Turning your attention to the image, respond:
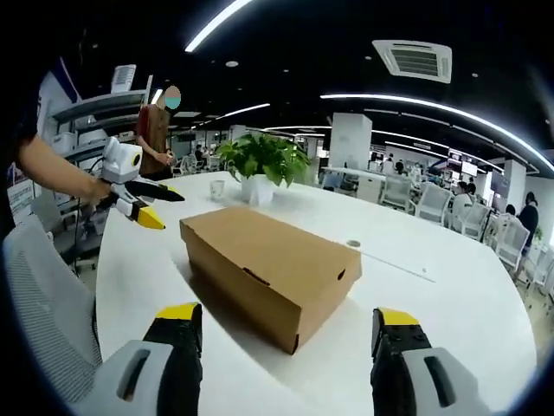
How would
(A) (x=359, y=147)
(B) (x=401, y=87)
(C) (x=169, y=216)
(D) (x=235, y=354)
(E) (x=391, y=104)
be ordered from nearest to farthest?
1. (D) (x=235, y=354)
2. (C) (x=169, y=216)
3. (B) (x=401, y=87)
4. (E) (x=391, y=104)
5. (A) (x=359, y=147)

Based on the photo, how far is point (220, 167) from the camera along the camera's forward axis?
575.4 centimetres

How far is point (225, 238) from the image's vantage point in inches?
10.10

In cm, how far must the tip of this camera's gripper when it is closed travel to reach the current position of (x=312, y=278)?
6.0

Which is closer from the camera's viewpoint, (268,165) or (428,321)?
(428,321)

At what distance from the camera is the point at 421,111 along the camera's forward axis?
3164 mm

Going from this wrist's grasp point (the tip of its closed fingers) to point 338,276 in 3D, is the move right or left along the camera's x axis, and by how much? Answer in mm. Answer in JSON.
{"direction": "right", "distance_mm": 48}

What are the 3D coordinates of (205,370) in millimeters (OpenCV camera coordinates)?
(-94, 171, 147)

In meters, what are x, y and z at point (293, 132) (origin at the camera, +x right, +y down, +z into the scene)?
(0.249, -3.020, 5.522)

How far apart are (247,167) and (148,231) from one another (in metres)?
0.392

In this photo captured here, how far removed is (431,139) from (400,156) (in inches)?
55.63

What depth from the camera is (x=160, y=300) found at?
0.233 m

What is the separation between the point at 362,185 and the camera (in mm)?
2972

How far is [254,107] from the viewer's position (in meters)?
4.758

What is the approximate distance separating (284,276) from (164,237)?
42.0cm

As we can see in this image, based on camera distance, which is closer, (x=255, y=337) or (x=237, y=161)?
(x=255, y=337)

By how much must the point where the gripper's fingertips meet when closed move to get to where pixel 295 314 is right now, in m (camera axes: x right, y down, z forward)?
(-0.003, 0.027, 0.024)

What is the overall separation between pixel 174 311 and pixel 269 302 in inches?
4.16

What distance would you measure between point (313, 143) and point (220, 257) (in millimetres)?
6040

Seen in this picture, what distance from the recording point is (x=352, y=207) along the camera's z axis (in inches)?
32.71

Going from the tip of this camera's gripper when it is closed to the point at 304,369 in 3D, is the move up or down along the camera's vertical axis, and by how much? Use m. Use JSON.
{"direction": "down", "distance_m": 0.117}

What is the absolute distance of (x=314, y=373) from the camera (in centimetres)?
16.1

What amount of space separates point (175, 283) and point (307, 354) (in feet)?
0.828

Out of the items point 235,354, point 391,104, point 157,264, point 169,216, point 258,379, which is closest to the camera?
point 258,379

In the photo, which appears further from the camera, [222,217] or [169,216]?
[169,216]

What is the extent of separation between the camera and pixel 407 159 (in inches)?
203.07

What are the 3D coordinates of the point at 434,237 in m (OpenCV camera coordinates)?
(0.607, 0.055, 0.566)
